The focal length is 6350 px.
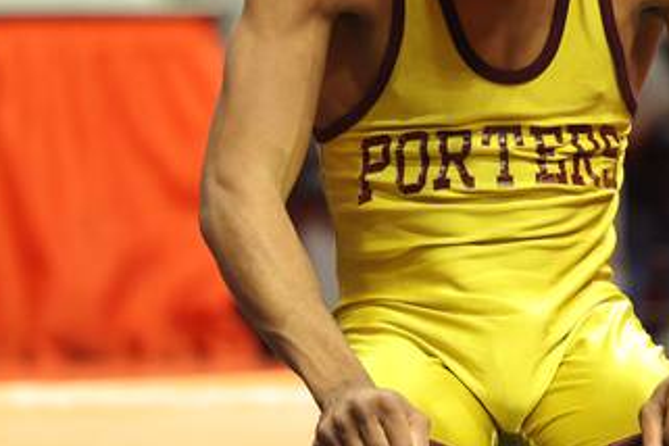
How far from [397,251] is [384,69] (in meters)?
0.24

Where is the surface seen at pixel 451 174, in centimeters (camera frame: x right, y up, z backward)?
(13, 6, -721)

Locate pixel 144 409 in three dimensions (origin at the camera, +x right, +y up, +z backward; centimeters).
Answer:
(-37, -37, -1248)

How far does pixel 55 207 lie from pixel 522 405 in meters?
7.35

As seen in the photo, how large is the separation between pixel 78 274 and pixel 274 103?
7469 mm

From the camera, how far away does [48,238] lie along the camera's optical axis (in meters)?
14.4

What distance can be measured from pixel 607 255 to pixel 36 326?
7.15 m

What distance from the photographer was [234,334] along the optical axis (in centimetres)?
1472

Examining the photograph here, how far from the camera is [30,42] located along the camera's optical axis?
14500mm

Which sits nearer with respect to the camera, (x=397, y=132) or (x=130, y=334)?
(x=397, y=132)

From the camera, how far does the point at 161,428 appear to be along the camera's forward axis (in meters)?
11.7

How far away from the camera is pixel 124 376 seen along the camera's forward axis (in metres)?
14.0

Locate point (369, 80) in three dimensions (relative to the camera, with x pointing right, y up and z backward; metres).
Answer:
(0.04, 0.16, -7.21)

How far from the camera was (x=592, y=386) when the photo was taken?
23.3ft

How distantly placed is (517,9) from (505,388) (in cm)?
43

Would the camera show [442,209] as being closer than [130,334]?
Yes

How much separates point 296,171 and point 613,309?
18.5 inches

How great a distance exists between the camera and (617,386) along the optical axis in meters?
7.08

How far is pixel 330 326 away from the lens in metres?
6.85

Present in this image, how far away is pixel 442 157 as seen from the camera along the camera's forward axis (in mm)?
7206

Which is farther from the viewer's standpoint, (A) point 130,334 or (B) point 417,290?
(A) point 130,334
